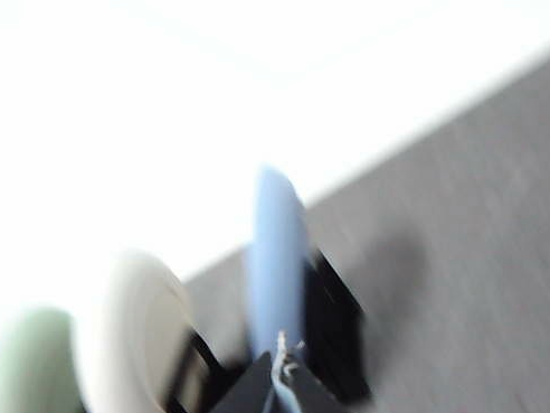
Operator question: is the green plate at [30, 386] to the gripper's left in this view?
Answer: Yes
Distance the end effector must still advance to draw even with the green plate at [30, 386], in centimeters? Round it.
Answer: 29 cm more.
